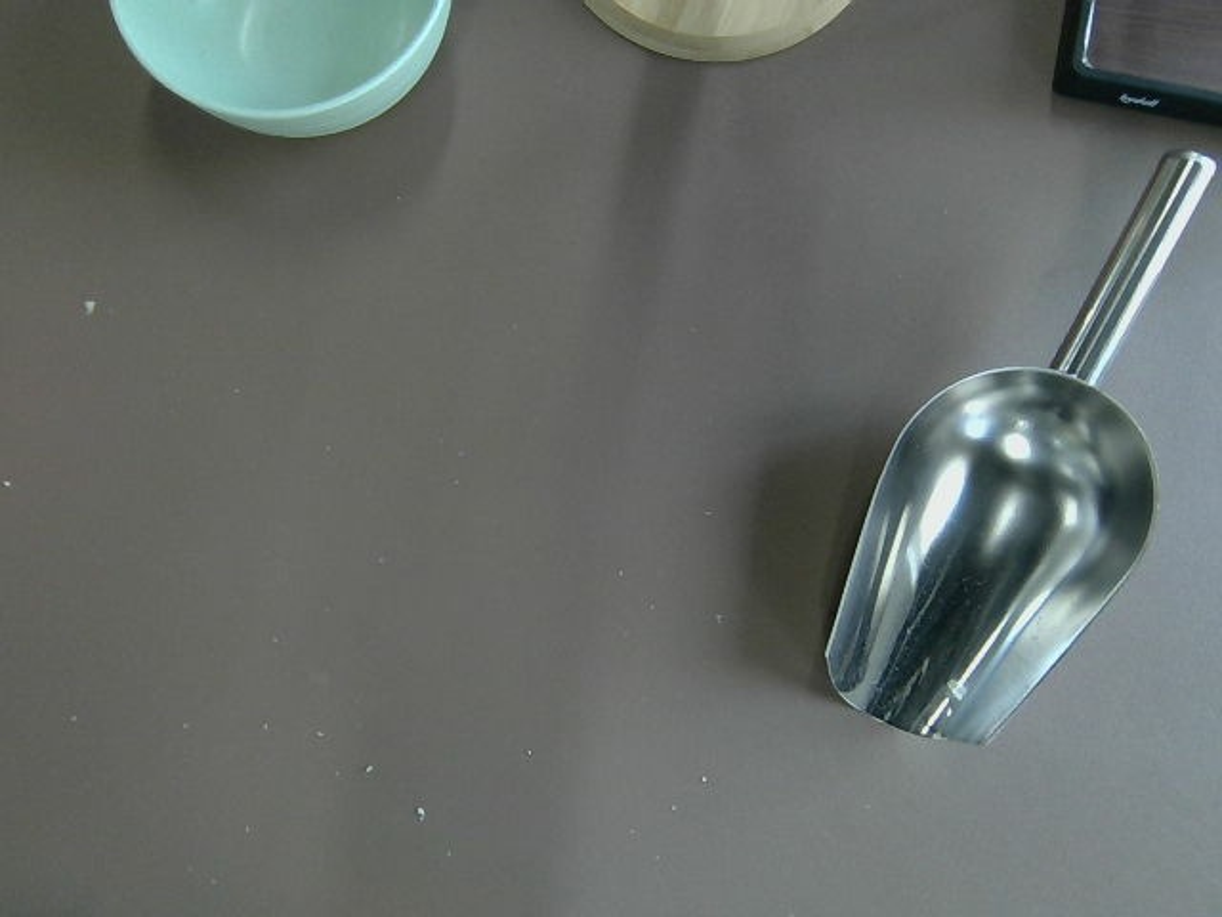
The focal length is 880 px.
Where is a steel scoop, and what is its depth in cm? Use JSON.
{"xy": [1012, 507], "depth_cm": 34.3}
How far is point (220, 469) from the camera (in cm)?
37.0
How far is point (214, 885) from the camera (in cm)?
35.0
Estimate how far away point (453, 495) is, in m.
0.367
